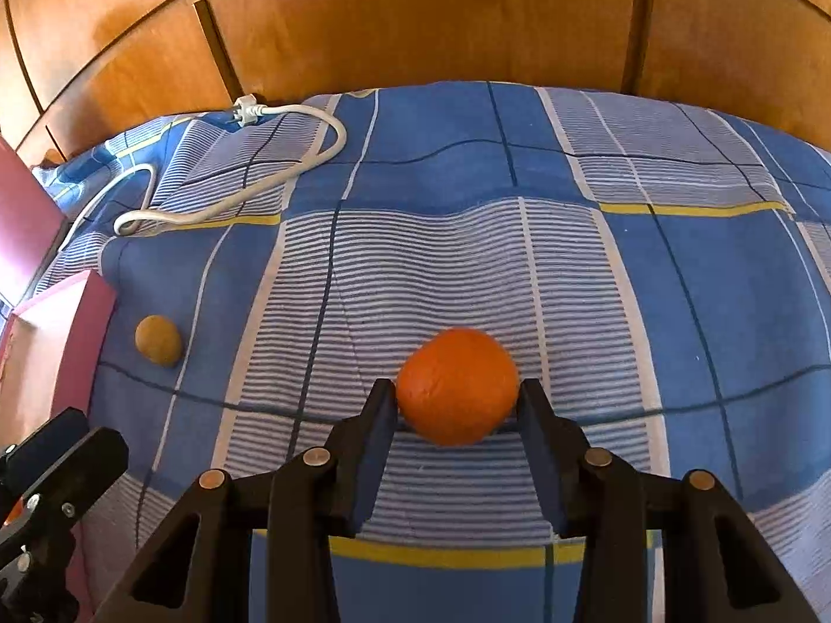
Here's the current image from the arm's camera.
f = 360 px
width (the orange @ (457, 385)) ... 4 centimetres
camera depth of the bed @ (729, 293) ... 14 centimetres
